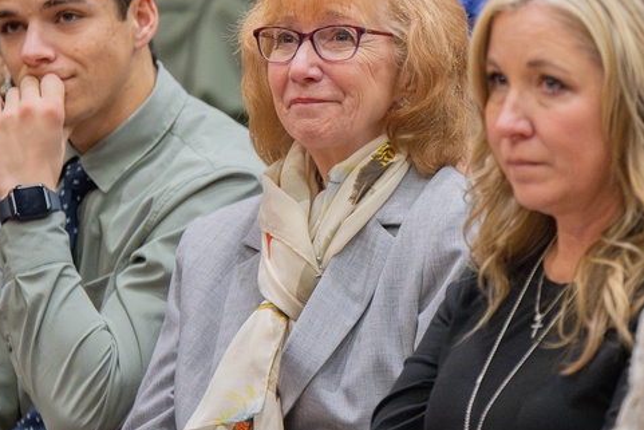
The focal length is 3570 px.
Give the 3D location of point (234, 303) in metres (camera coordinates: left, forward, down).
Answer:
(0.13, 5.18, 0.13)

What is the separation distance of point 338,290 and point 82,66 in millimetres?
883

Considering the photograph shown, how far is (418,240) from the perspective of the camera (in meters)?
4.91

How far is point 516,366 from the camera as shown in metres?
4.30

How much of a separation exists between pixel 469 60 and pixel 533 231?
231 millimetres

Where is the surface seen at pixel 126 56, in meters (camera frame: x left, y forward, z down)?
(0.32, 5.76, -0.25)

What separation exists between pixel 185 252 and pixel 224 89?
2556mm

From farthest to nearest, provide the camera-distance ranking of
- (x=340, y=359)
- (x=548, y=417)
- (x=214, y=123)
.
(x=214, y=123) → (x=340, y=359) → (x=548, y=417)

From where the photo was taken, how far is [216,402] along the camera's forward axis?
491 cm

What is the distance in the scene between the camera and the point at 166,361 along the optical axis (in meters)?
5.27

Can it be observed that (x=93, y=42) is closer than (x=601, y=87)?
No

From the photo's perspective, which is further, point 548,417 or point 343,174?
point 343,174

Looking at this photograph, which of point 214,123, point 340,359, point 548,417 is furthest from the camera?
point 214,123

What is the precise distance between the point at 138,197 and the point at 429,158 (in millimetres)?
797

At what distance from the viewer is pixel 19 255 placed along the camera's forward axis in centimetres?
531

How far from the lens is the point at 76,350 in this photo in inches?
206

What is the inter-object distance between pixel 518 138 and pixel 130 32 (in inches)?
62.6

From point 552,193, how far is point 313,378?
0.72 metres

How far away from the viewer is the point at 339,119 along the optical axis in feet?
16.4

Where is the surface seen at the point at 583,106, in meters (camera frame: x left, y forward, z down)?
(-0.31, 4.25, -0.13)

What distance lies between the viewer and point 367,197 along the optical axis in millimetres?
5027

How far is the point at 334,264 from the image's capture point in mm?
4990

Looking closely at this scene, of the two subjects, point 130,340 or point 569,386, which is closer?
point 569,386
